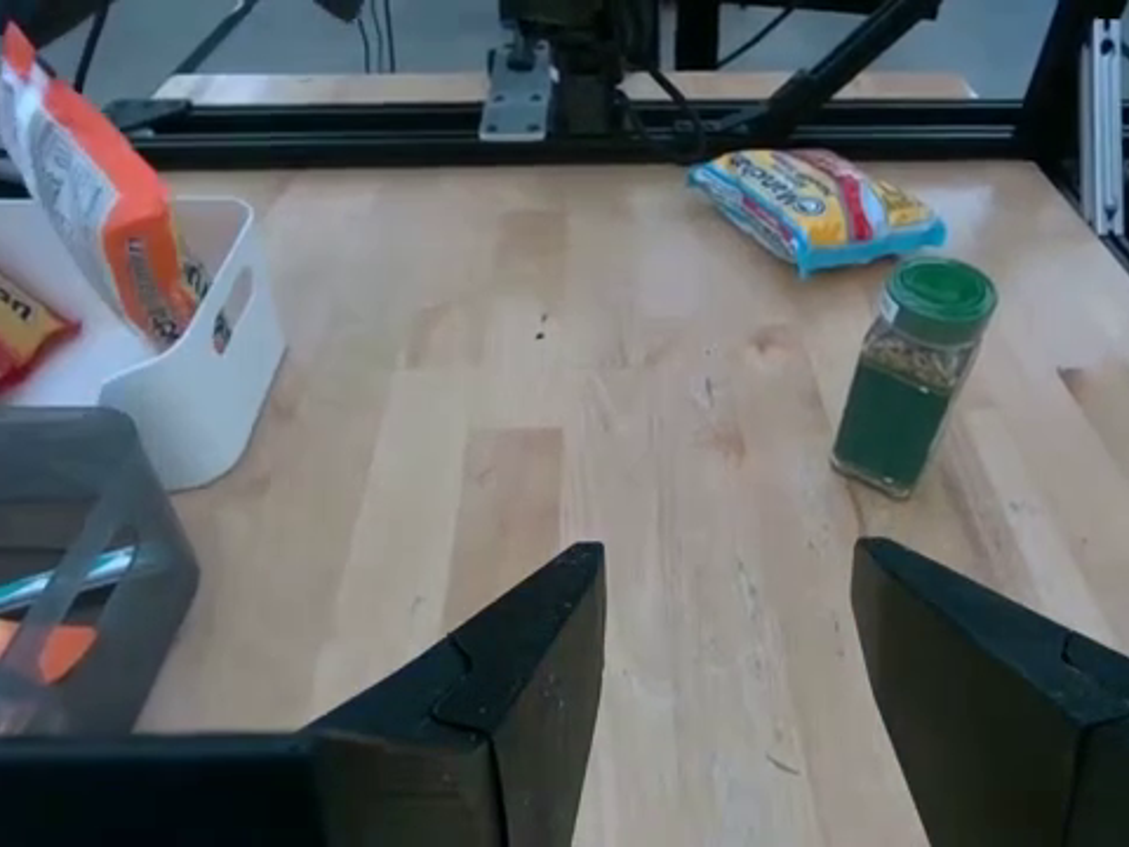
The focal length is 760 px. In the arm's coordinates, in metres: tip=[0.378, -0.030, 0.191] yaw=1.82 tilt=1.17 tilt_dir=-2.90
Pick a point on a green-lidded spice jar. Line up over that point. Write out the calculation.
Green-lidded spice jar: pixel (920, 344)
Going straight down, the gripper lands: below the image
Error right in the image ≈ 0.099 m
Error up in the image ≈ 0.181 m
Image right, in the arm's axes = (cos(yaw), sin(yaw)) = (cos(1.82), sin(1.82)) = (-0.247, 0.969)
Image up, in the arm's axes = (-sin(yaw), cos(yaw)) = (-0.969, -0.247)
Move = error right × image right + error up × image up = 0.099 × (-0.247, 0.969) + 0.181 × (-0.969, -0.247) = (-0.200, 0.051) m
Goal = tip + move = (0.378, -0.030) + (-0.200, 0.051) = (0.178, 0.021) m
Distance to move = √((-0.200)² + 0.051²) = 0.206 m
Lined up before moving (within 0.02 m)? 0.206 ≥ 0.02, so no
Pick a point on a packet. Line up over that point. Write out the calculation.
Packet: pixel (95, 187)
Going straight down, the gripper lands: below the image
Error right in the image ≈ -0.216 m
Error up in the image ≈ 0.197 m
Image right, in the arm's axes = (cos(yaw), sin(yaw)) = (cos(1.82), sin(1.82)) = (-0.247, 0.969)
Image up, in the arm's axes = (-sin(yaw), cos(yaw)) = (-0.969, -0.247)
Move = error right × image right + error up × image up = -0.216 × (-0.247, 0.969) + 0.197 × (-0.969, -0.247) = (-0.138, -0.258) m
Goal = tip + move = (0.378, -0.030) + (-0.138, -0.258) = (0.240, -0.288) m
Distance to move = √((-0.138)² + (-0.258)²) = 0.293 m
Lined up before moving (within 0.02 m)? 0.293 ≥ 0.02, so no
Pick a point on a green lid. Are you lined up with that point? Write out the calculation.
Green lid: pixel (942, 295)
Going straight down, the gripper lands: below the image
Error right in the image ≈ 0.106 m
Error up in the image ≈ 0.192 m
Image right, in the arm's axes = (cos(yaw), sin(yaw)) = (cos(1.82), sin(1.82)) = (-0.247, 0.969)
Image up, in the arm's axes = (-sin(yaw), cos(yaw)) = (-0.969, -0.247)
Move = error right × image right + error up × image up = 0.106 × (-0.247, 0.969) + 0.192 × (-0.969, -0.247) = (-0.212, 0.055) m
Goal = tip + move = (0.378, -0.030) + (-0.212, 0.055) = (0.166, 0.025) m
Distance to move = √((-0.212)² + 0.055²) = 0.219 m
Lined up (within 0.02 m)? 0.219 ≥ 0.02, so no
